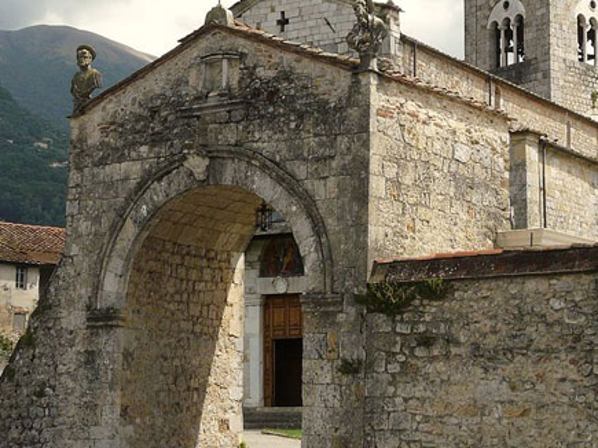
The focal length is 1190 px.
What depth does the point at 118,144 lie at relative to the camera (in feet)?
57.8

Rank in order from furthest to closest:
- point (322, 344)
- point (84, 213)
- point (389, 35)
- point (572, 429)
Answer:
1. point (389, 35)
2. point (84, 213)
3. point (322, 344)
4. point (572, 429)

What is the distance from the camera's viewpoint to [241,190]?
1694 cm

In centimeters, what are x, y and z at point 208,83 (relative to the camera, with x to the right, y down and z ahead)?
(-128, -199, 1681)

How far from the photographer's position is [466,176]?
655 inches

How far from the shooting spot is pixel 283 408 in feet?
92.1

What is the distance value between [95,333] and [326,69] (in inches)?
200

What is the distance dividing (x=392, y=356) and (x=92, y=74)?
7.24 metres

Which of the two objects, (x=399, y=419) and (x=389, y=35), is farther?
(x=389, y=35)

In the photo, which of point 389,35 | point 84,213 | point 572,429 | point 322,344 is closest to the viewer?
point 572,429

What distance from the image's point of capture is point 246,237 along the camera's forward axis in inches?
747

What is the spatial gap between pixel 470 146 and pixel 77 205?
232 inches

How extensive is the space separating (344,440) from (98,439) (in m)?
3.98

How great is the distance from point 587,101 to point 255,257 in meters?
18.8

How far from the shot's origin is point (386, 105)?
1547 cm

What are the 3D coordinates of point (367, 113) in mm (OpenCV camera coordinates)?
(879, -1416, 15154)

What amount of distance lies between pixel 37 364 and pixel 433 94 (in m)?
6.99

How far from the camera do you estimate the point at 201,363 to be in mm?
18367

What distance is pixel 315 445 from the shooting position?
1478 centimetres

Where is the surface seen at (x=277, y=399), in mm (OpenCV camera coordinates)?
(-534, 4285, 29125)

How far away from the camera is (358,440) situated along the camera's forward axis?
14.5m

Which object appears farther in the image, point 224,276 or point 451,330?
point 224,276

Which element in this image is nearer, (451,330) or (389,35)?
(451,330)
